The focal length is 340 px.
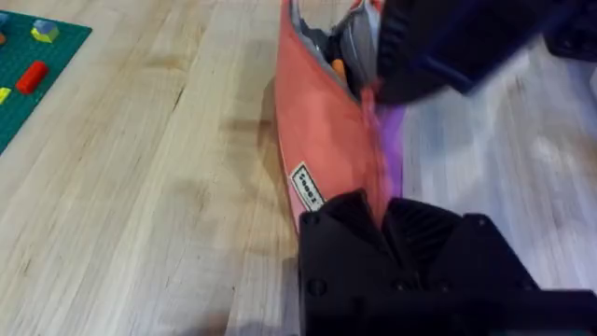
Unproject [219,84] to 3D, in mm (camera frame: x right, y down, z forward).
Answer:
(-74, -84, 329)

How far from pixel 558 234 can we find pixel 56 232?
0.392 m

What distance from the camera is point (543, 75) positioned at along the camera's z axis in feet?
1.193

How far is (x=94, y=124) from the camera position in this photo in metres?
0.298

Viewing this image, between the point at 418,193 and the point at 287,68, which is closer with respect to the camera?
the point at 287,68

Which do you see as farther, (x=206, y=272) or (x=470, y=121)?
(x=470, y=121)

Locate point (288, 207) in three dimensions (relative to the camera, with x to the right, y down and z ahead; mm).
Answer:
(-6, 29, 273)

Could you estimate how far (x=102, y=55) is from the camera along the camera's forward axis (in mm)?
336

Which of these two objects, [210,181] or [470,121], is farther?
[470,121]

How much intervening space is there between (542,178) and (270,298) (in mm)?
257

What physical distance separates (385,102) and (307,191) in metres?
0.072

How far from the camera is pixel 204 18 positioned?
37.1 cm

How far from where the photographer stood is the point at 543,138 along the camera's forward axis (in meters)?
0.322

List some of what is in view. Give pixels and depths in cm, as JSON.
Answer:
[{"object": "fabric", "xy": [326, 140], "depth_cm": 20.8}]

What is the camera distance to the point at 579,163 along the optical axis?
0.311 metres

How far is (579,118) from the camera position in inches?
13.28

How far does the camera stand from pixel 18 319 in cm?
22.4

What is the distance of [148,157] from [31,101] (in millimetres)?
124
